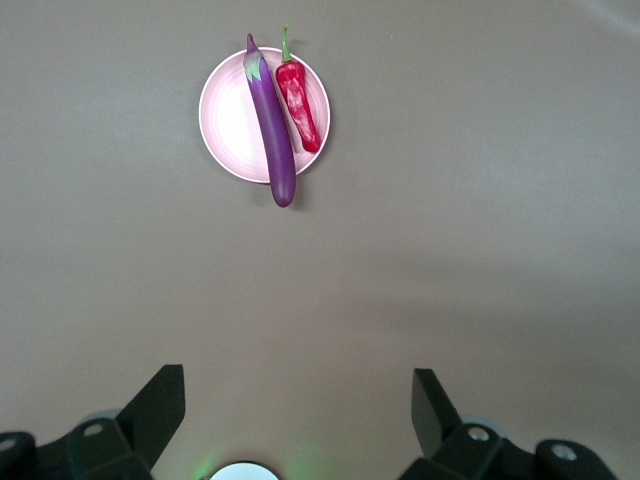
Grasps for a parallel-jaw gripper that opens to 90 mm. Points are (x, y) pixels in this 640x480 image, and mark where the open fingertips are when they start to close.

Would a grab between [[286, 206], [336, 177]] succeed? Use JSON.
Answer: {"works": false, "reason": "finger_hits_object"}

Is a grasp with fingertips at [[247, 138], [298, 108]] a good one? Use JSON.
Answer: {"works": true}

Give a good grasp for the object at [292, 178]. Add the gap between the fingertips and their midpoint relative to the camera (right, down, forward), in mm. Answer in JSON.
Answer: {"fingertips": [[253, 126], [291, 117]], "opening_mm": 59, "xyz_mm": [-76, -184, 580]}

